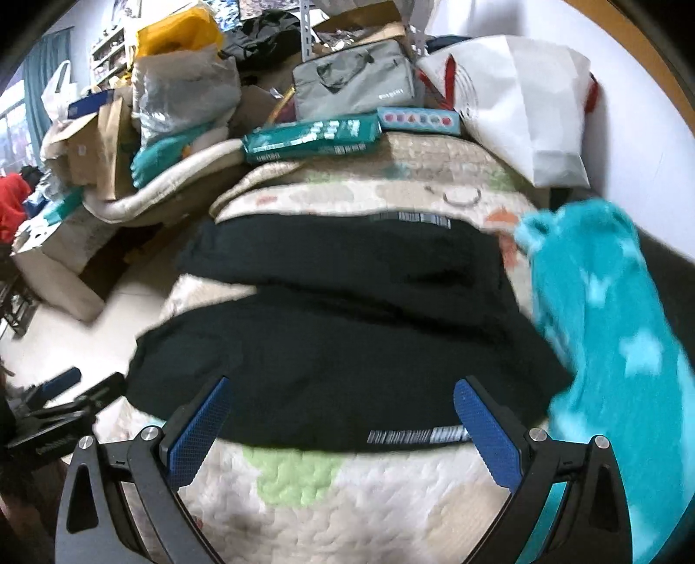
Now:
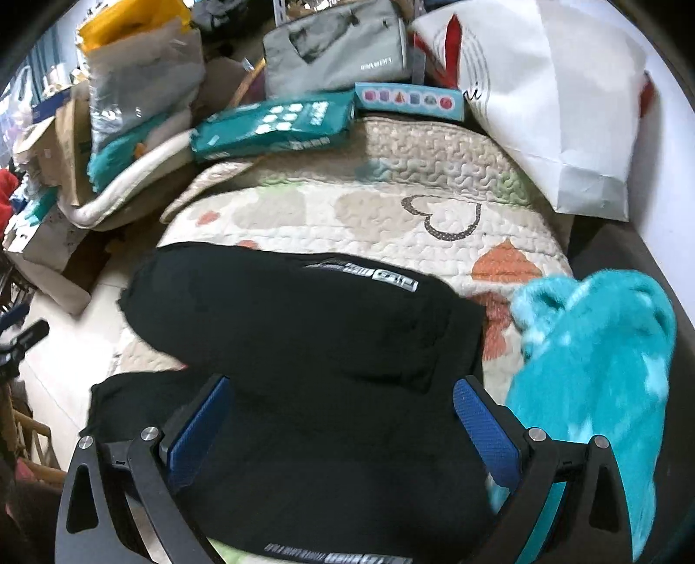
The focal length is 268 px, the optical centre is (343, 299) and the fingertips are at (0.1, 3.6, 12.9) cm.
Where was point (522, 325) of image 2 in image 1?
[525, 246]
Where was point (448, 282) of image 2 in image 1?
[470, 222]
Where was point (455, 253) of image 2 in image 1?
[468, 214]
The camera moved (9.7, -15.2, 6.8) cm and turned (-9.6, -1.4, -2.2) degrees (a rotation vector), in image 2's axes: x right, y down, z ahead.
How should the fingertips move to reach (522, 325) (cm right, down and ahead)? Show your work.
Match in image 1: (525, 246)
Lens distortion: too large to triangulate
Depth by eye ≈ 24.8 cm
Right of the camera ≈ 19.8 cm
Down from the camera ≈ 2.9 cm
From the fingertips = (right, down, depth) − fingertips = (19.8, 2.9, 24.8) − (0.1, 3.6, 12.9) = (19.7, -0.7, 11.9) cm
Would closing now pinch that exact spot? no
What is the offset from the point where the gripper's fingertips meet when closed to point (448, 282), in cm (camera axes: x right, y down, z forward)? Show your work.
Match in image 1: (470, 222)
Lens distortion: too large to triangulate
Depth by eye ≈ 27.9 cm
Right of the camera ≈ 11.5 cm
Down from the camera ≈ -1.8 cm
From the fingertips = (right, down, depth) − fingertips = (11.5, -1.8, 27.9) − (0.1, 3.6, 12.9) = (11.4, -5.4, 15.0) cm
Would closing now pinch that exact spot? no
